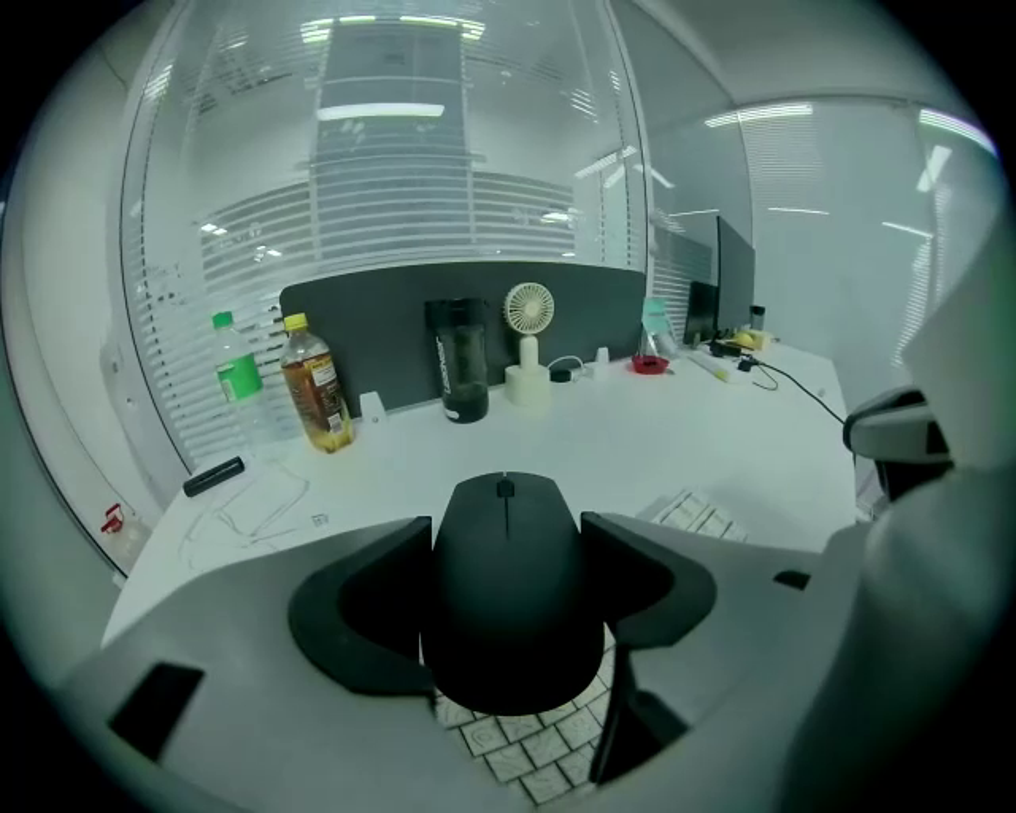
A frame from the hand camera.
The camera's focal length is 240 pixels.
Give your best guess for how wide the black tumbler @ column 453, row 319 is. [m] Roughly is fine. 0.07 m
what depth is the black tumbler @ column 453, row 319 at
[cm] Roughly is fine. 31 cm
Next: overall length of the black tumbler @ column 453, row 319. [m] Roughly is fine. 0.19 m
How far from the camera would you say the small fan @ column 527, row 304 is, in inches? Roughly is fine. 15 in
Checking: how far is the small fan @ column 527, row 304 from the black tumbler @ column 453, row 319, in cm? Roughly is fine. 14 cm
